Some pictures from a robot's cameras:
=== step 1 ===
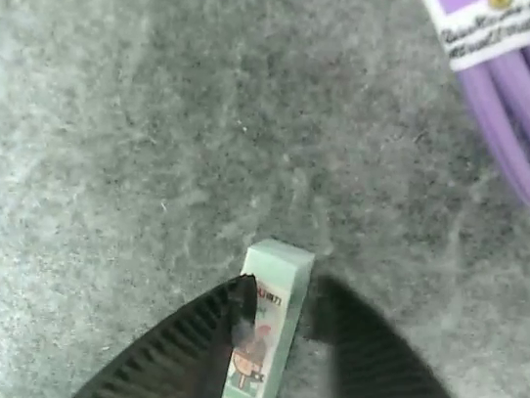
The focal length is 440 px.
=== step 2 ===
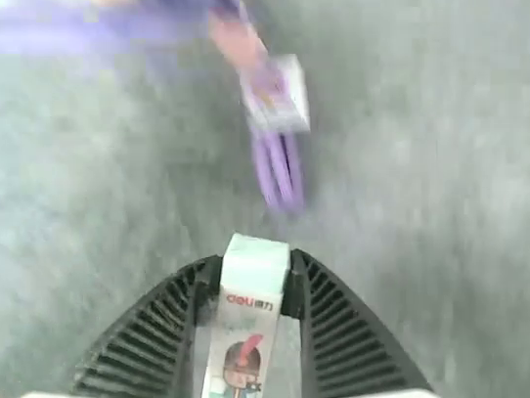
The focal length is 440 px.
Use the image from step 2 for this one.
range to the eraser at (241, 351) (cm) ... 12.8
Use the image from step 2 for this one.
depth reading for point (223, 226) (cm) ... 24.4
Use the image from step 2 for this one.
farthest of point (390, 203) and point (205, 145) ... point (205, 145)
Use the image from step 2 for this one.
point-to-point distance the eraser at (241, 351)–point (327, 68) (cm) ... 18.6
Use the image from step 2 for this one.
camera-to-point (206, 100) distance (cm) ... 27.4
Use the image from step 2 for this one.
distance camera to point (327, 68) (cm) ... 26.2
